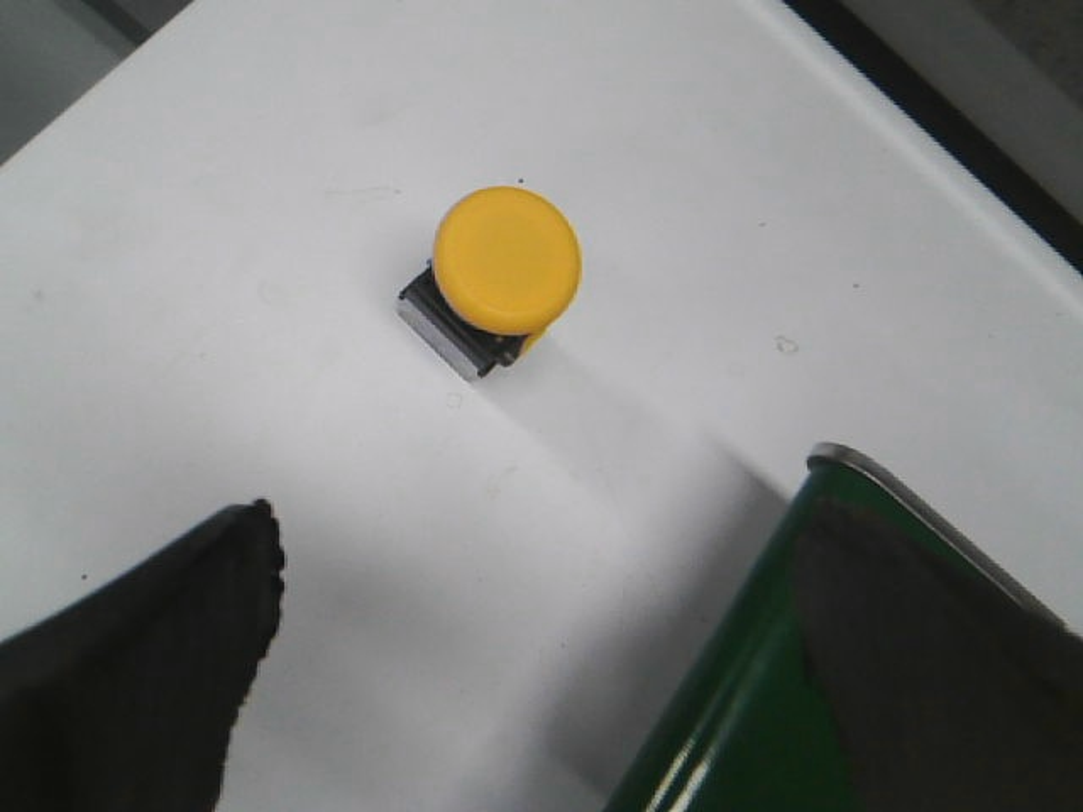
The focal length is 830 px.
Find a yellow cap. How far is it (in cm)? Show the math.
Location: (505, 252)
Opposite edges: (506, 186), (506, 334)
Span in pixels = 334 - 186 = 148 px
Real span: about 3.8 cm
Depth = focal length * real span / span in pixels = 830 * 3.8 / 148 = 21.3 cm
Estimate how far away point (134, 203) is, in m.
0.257
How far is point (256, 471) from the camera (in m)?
0.253
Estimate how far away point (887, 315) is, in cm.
32.3
